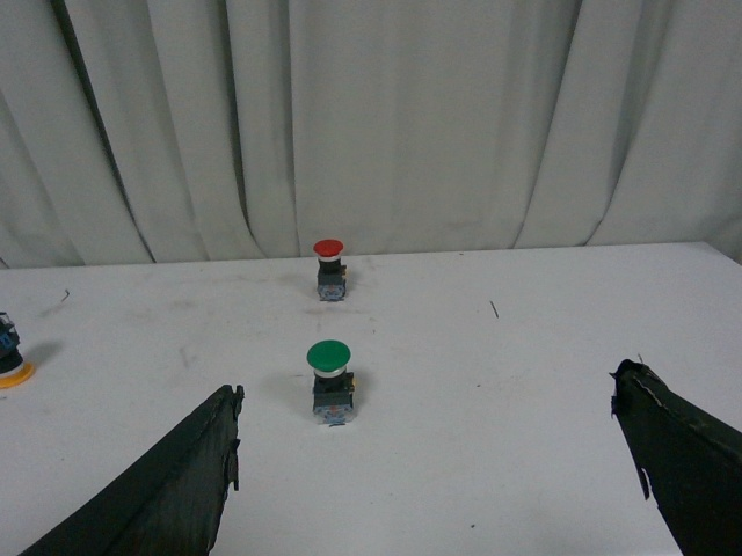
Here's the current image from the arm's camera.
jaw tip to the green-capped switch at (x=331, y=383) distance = 33.7 cm.
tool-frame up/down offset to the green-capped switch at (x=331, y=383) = Down 22.5 cm.
